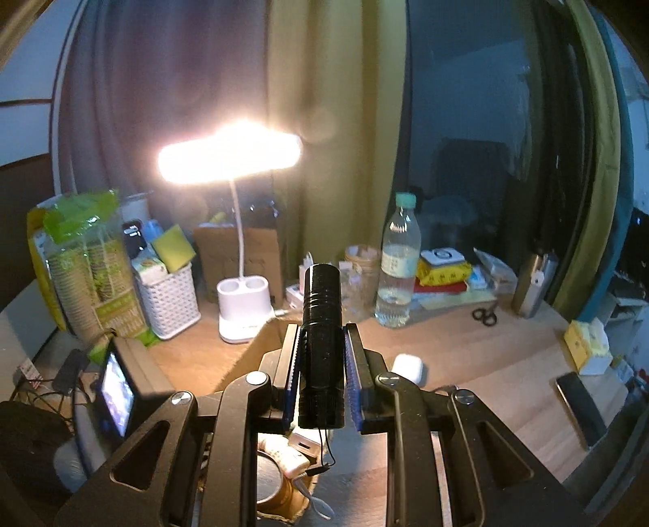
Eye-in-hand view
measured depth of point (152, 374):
5.1 in
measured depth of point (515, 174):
26.2 in
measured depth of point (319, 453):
7.8 in
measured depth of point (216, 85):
14.6 in
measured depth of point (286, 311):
18.3 in
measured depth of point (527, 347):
13.5 in
